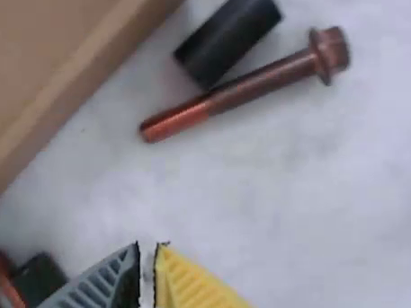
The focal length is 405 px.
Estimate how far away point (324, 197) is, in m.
0.169
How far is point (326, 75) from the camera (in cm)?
15.3
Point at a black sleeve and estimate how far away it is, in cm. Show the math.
Pixel: (228, 32)
Opposite edges: (211, 16), (246, 52)
Apparent size = √((246 − 211)² + (52 − 16)²) = 50 px
Actual size ≈ 1.9 cm
Distance from the camera = focal length × actual size / apparent size = 405 × 1.9 / 50 = 15.4 cm
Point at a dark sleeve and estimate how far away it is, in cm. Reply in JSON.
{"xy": [41, 279], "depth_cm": 18.5}
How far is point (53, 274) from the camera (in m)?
0.187
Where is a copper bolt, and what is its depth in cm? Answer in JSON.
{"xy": [247, 87], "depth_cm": 15.8}
